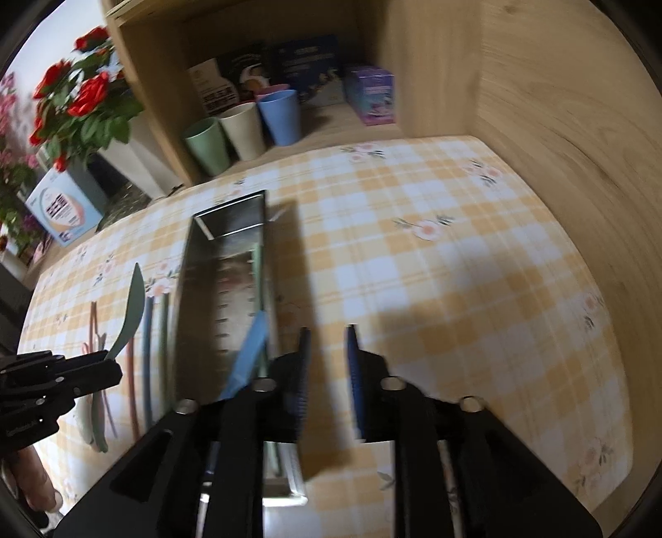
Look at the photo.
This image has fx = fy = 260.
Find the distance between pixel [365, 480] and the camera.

approximately 13.6 centimeters

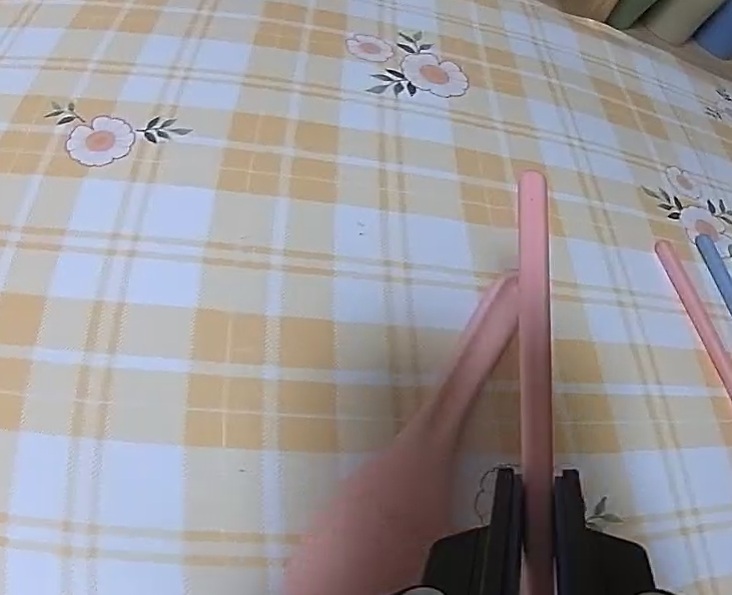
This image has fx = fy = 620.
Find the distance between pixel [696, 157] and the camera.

approximately 34.7 centimeters

